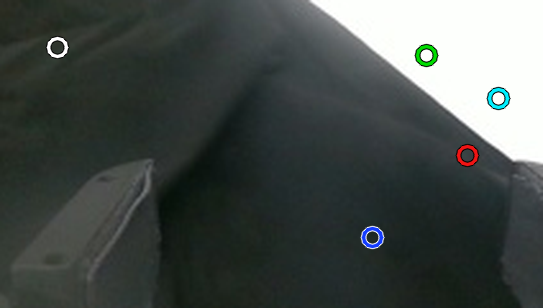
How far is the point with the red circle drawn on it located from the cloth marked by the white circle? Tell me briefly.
They're about 16.1 centimeters apart.
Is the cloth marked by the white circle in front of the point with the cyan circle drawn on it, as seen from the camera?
no
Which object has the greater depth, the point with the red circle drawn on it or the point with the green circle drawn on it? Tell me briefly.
The point with the green circle drawn on it is the farther one.
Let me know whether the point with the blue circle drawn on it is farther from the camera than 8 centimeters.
yes
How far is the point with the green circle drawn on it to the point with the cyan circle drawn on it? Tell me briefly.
I'd say 3.0 centimeters.
